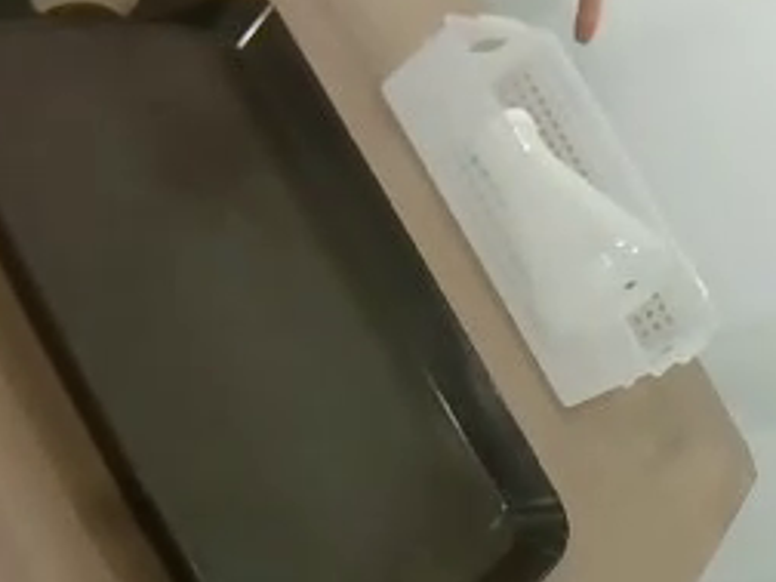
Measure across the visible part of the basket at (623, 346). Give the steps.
Real size ≈ 27.4 cm
Edge pixels: (447, 22), (650, 374)
Size in pixels = √((650 - 447)² + (374 - 22)²) = 406 px
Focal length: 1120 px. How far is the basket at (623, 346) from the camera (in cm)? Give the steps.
Distance from the camera = focal length · real size / size in pixels = 1120 · 27.4 / 406 = 75.6 cm
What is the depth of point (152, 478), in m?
0.432
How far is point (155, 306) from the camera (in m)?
0.482
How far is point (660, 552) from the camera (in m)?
0.804
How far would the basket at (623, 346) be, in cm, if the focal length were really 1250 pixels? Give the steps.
Distance from the camera = focal length · real size / size in pixels = 1250 · 27.4 / 406 = 84.4 cm
